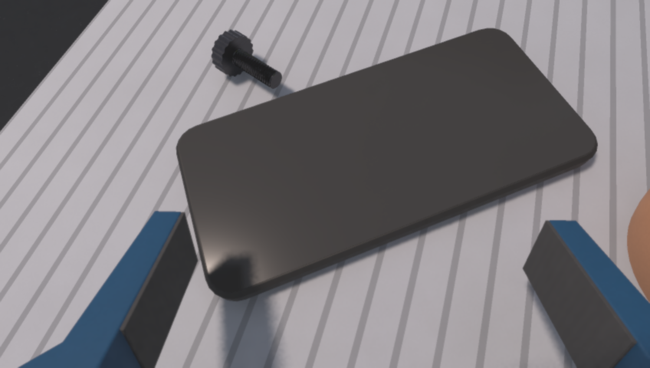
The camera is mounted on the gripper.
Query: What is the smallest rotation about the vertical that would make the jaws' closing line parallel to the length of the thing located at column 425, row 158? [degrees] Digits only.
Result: 22
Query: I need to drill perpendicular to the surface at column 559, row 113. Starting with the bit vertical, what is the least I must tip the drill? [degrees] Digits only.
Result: 0
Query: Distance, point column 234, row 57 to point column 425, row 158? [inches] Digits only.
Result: 3.7
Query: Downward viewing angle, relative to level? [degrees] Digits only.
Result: 64
